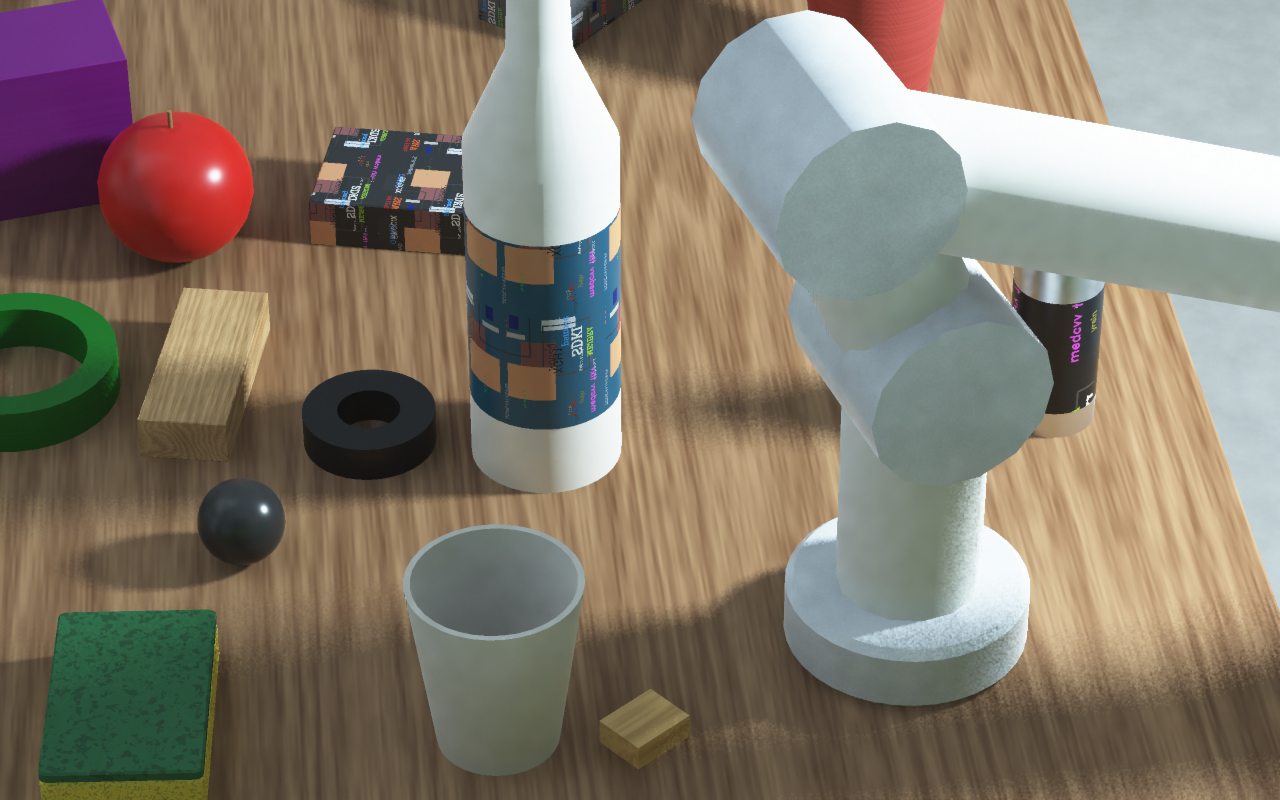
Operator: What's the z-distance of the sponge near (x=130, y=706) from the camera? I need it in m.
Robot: 1.83 meters.
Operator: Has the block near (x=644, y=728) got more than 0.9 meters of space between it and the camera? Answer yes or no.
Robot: Yes.
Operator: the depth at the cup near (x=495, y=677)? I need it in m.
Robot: 1.79 meters.
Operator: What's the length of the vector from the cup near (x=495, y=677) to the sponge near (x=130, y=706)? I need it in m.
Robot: 0.18 meters.
